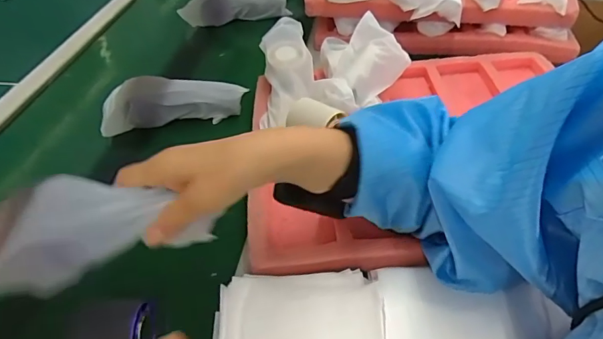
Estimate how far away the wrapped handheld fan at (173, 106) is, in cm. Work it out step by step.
Edge pixels: (102, 110), (248, 91)
Real size ≈ 20.7 cm
Size in the image = √((248 - 102)² + (110 - 91)²) = 147 px
Focal length ≈ 440 px
Distance from the camera = focal length · real size / size in the image = 440 · 20.7 / 147 = 62.0 cm
